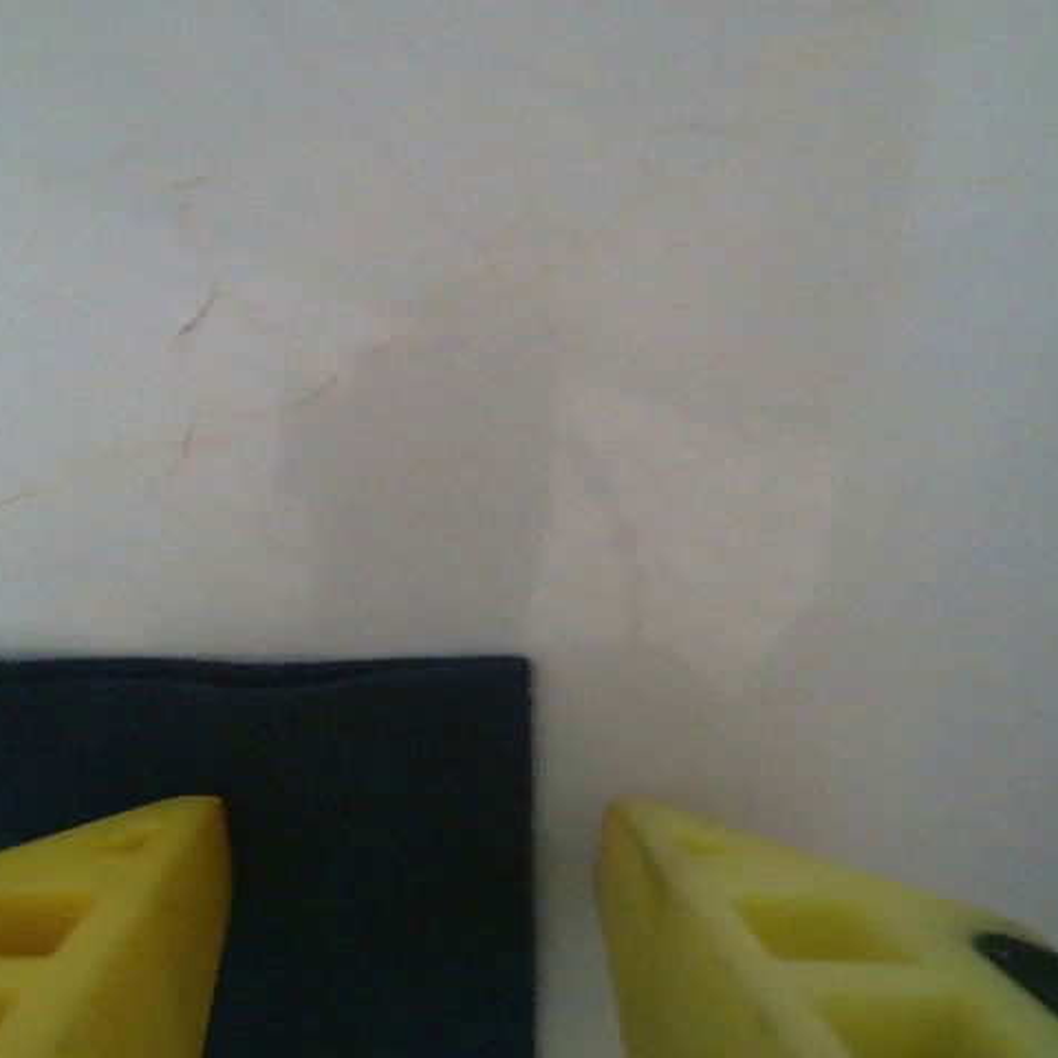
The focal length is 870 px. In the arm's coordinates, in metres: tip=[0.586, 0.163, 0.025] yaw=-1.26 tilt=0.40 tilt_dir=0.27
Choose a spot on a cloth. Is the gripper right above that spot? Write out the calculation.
Cloth: at (371, 781)
Going straight down, the gripper lands at: (415, 834)
Error right in the image ≈ -0.004 m
Error up in the image ≈ 0.007 m
Image right, in the arm's axes = (cos(yaw), sin(yaw)) = (cos(-1.26), sin(-1.26)) = (0.306, -0.952)
Image up, in the arm's axes = (-sin(yaw), cos(yaw)) = (0.952, 0.306)
Move = error right · image right + error up · image up = -0.004 · (0.306, -0.952) + 0.007 · (0.952, 0.306) = (0.005, 0.006) m
Goal = tip + move = (0.586, 0.163) + (0.005, 0.006) = (0.591, 0.169) m
Distance to move = √(0.005² + 0.006²) = 0.008 m
Lined up (within 0.02 m)? 0.008 < 0.02, so yes
